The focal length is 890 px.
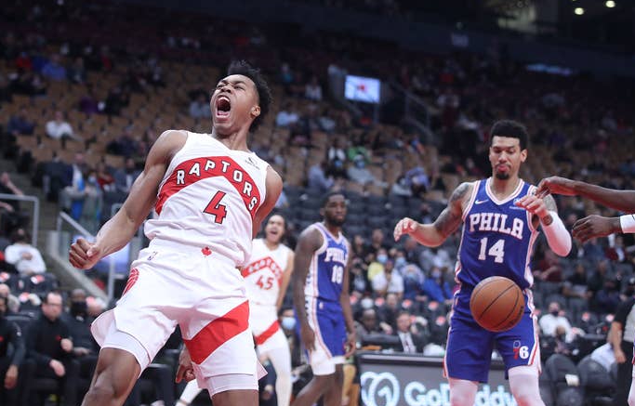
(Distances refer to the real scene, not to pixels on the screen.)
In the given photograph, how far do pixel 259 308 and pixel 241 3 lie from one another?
17.8 meters

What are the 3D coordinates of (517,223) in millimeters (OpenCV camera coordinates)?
(1355, 139, 6019)

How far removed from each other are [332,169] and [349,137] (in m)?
3.05

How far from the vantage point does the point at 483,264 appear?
601 centimetres

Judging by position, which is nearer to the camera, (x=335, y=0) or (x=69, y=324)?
(x=69, y=324)

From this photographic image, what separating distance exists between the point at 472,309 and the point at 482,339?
11.8 inches

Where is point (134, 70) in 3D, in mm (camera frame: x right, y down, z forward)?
(-4391, -3187, 21275)

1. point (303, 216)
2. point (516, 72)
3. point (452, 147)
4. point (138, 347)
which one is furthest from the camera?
point (516, 72)

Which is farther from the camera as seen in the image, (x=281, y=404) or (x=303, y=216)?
(x=303, y=216)

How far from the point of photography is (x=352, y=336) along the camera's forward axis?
8339 mm

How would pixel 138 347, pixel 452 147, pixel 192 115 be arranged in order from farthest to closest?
pixel 452 147, pixel 192 115, pixel 138 347

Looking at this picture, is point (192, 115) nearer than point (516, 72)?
Yes

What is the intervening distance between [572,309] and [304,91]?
10.3 meters

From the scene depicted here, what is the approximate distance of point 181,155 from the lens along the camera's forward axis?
439 cm

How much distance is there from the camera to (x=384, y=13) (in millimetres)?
27468

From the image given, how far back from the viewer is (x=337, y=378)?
311 inches

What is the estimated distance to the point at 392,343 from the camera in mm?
11614

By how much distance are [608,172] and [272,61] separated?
9835 millimetres

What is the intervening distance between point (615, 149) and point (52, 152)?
1765 cm

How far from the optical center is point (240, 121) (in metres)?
4.66

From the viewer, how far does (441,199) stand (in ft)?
65.9

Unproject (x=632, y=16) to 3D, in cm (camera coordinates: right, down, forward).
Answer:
(1155, -685, 3251)

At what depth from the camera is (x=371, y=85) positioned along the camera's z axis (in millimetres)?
26271
